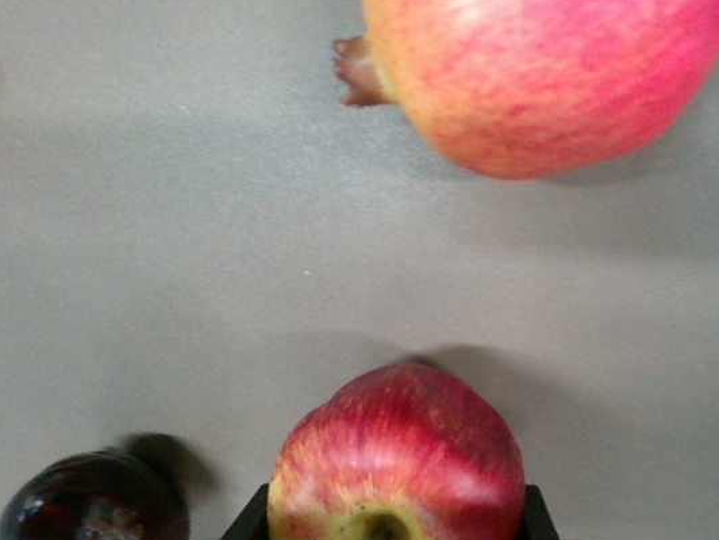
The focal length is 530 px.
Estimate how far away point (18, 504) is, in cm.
17.7
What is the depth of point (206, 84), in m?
0.17
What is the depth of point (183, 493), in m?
0.22
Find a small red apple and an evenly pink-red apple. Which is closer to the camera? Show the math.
Small red apple: at (396, 470), depth ≈ 12.2 cm
Evenly pink-red apple: at (549, 76), depth ≈ 9.2 cm
Compare the depths: 9.2 < 12.2
Closer to the camera: evenly pink-red apple
